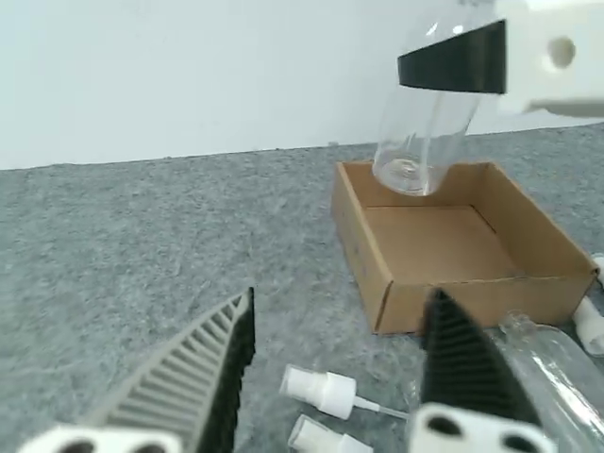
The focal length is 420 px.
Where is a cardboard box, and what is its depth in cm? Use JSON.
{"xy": [472, 296], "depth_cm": 29.0}
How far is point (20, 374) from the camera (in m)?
0.265
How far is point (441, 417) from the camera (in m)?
0.077
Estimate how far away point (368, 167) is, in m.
0.402
